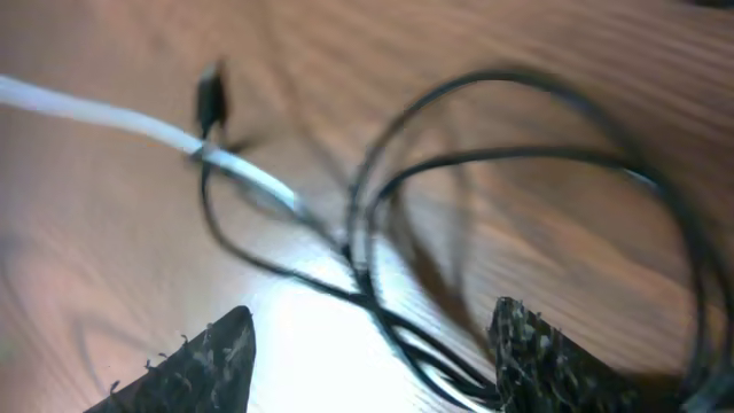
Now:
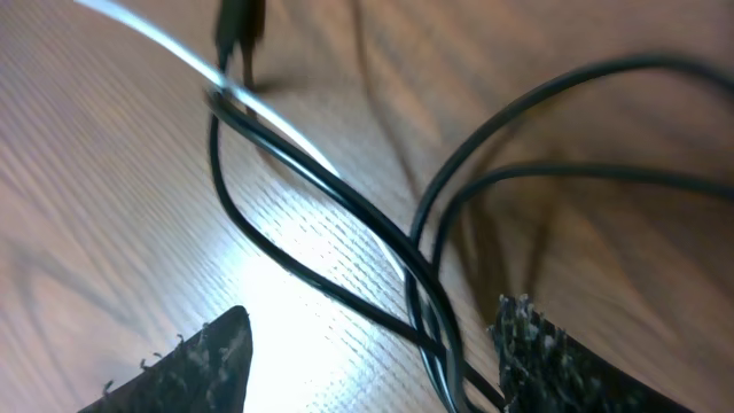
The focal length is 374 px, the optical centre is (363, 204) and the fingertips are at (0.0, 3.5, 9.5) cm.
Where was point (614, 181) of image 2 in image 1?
[492, 161]
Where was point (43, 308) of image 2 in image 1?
[94, 353]
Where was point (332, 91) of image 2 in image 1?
[284, 141]
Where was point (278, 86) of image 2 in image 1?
[247, 146]
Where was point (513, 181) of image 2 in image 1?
[419, 177]
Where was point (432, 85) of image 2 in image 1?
[351, 121]
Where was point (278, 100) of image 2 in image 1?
[249, 155]
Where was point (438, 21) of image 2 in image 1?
[346, 75]
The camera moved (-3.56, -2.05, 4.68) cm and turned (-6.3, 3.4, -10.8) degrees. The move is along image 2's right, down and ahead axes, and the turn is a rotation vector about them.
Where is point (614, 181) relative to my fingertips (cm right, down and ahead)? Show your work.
Match in image 1: (492, 161)
Lens distortion: small
With the camera's turn undone = (492, 161) rotated by (6.3, -3.4, 10.8) degrees = (479, 143)
Parallax in x = 479 − 614 = -135 px
Pixels from centre = 479 − 363 = 116 px
Depth = (focal length × move right − pixels from centre × move ahead) ÷ parallax = (374 × (-3.56) − 116 × 4.68) ÷ (-135) = (-1331.44 − 542.88) ÷ (-135) = -1874.32 ÷ (-135) = 13.9 cm
Right of the camera = (x − centre x) × depth ÷ focal length = (614 − 363) × 13.9 ÷ 374 = 9.3 cm
Down from the camera = (y − centre y) × depth ÷ focal length = (181 − 204) × 13.9 ÷ 374 = -0.9 cm
From the fingertips = (right, down, depth) − fingertips = (9.3, -0.9, 13.9) − (0.0, 3.5, 9.5) = (9.3, -4.4, 4.4) cm
Between the fingers? no
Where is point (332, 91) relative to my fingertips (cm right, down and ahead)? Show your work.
Match in image 1: (284, 141)
Lens distortion: small
With the camera's turn undone = (284, 141) rotated by (6.3, -3.4, 10.8) degrees = (276, 80)
Parallax in x = 276 − 332 = -56 px
Pixels from centre = 276 − 363 = -87 px
Depth = (focal length × move right − pixels from centre × move ahead) ÷ parallax = (374 × (-3.56) − (-87) × 4.68) ÷ (-56) = (-1331.44 − (-407.16)) ÷ (-56) = -924.28 ÷ (-56) = 16.5 cm
Right of the camera = (x − centre x) × depth ÷ focal length = (332 − 363) × 16.5 ÷ 374 = -1.4 cm
Down from the camera = (y − centre y) × depth ÷ focal length = (91 − 204) × 16.5 ÷ 374 = -5.0 cm
From the fingertips = (right, down, depth) − fingertips = (-1.4, -5.0, 16.5) − (0.0, 3.5, 9.5) = (-1.4, -8.5, 7.0) cm
Between the fingers? no
